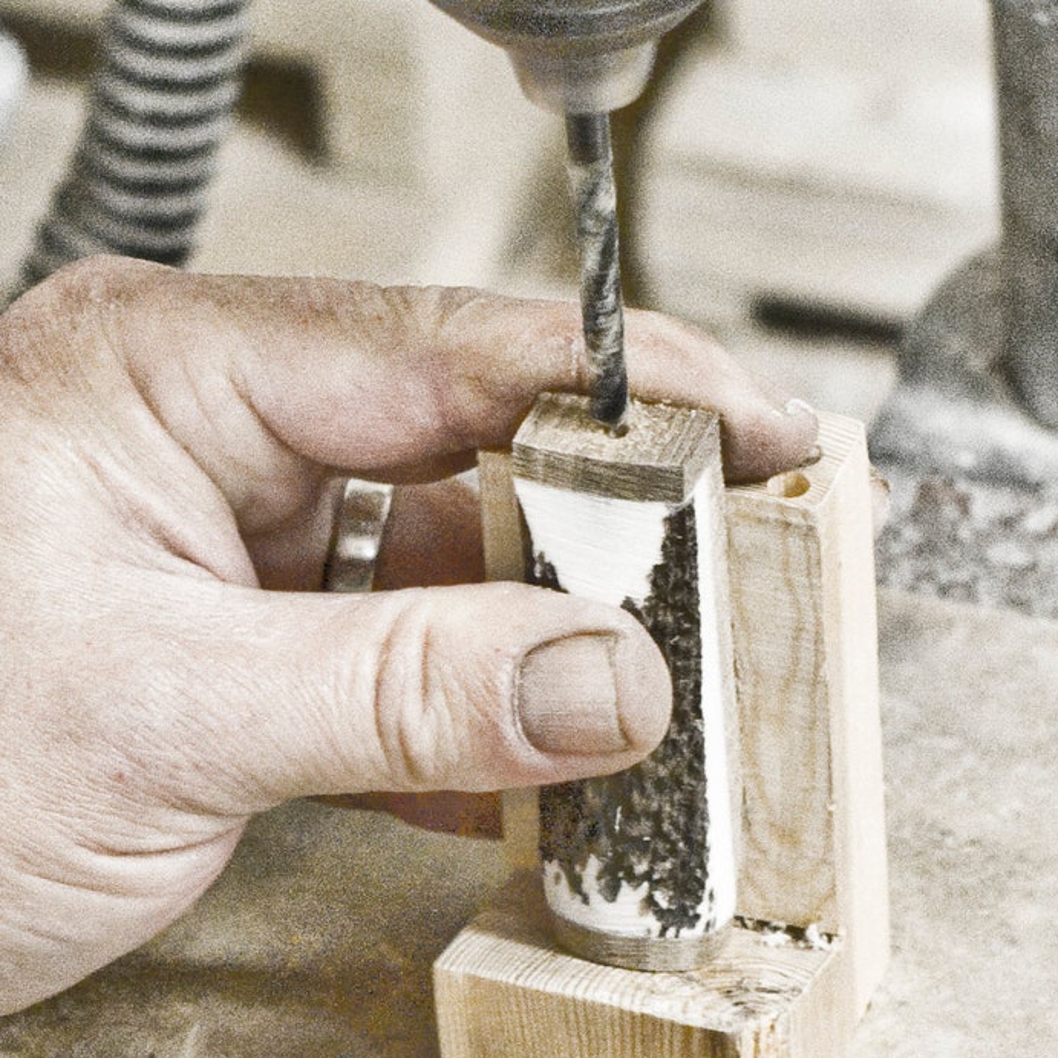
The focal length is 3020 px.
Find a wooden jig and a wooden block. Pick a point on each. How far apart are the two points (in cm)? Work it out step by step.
Wooden jig: pixel (790, 885), depth: about 43.2 cm
Wooden block: pixel (810, 703), depth: about 41.8 cm
Difference across the image: about 2.7 cm
Depth difference = 43.2 - 41.8 = 1.4 cm
Distance = sqrt(difference across the image^2 + depth difference^2) = sqrt(2.7^2 + 1.4^2) = 3.0 cm
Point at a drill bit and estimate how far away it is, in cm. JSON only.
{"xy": [599, 265], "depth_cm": 38.5}
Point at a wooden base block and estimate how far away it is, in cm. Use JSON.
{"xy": [637, 1038], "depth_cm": 41.9}
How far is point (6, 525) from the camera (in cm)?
42.5
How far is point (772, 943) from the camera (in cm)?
43.3
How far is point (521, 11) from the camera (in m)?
0.357
